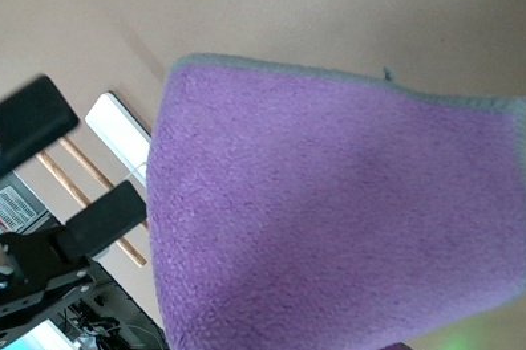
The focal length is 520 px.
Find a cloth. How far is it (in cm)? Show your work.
Location: (328, 240)
Opposite edges: (152, 242), (516, 296)
Span in the image = √((516 − 152)² + (296 − 242)²) = 368 px
Real span ≈ 11.3 cm
Distance from the camera = focal length × real span / span in the image = 520 × 11.3 / 368 = 16.0 cm
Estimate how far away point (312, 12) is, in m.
0.493
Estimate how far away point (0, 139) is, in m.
0.265
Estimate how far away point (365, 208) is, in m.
0.157
